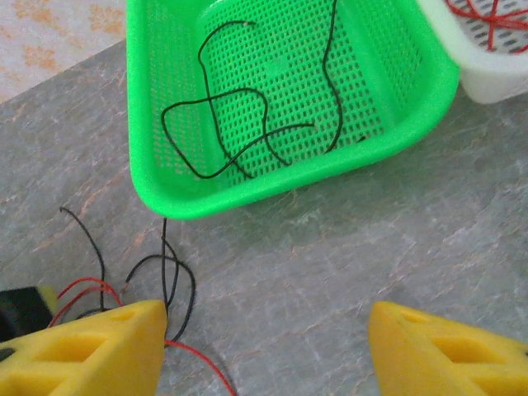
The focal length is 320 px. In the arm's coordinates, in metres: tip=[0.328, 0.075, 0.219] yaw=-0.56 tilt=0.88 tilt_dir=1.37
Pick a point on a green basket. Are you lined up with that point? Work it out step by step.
Green basket: at (289, 177)
Where the gripper would land, going straight down: (363, 314)
Gap right in the picture ≈ -0.029 m
Gap up in the picture ≈ 0.089 m
Picture right, in the arm's axes = (cos(yaw), sin(yaw)) = (cos(-0.56), sin(-0.56)) = (0.847, -0.531)
Picture up, in the arm's axes = (-sin(yaw), cos(yaw)) = (0.531, 0.847)
Move = gap right * picture right + gap up * picture up = -0.029 * (0.847, -0.531) + 0.089 * (0.531, 0.847) = (0.023, 0.091) m
Target = tip + move = (0.328, 0.075) + (0.023, 0.091) = (0.351, 0.166) m
Distance to move = sqrt(0.023^2 + 0.091^2) = 0.094 m
Lined up (within 0.02 m)? 0.094 >= 0.02, so no
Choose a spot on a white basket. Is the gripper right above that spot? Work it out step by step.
White basket: at (487, 78)
Where the gripper would land, going straight down: (363, 314)
Gap right in the picture ≈ 0.099 m
Gap up in the picture ≈ 0.134 m
Picture right, in the arm's axes = (cos(yaw), sin(yaw)) = (cos(-0.56), sin(-0.56)) = (0.847, -0.531)
Picture up, in the arm's axes = (-sin(yaw), cos(yaw)) = (0.531, 0.847)
Move = gap right * picture right + gap up * picture up = 0.099 * (0.847, -0.531) + 0.134 * (0.531, 0.847) = (0.155, 0.061) m
Target = tip + move = (0.328, 0.075) + (0.155, 0.061) = (0.483, 0.136) m
Distance to move = sqrt(0.155^2 + 0.061^2) = 0.167 m
Lined up (within 0.02 m)? 0.167 >= 0.02, so no
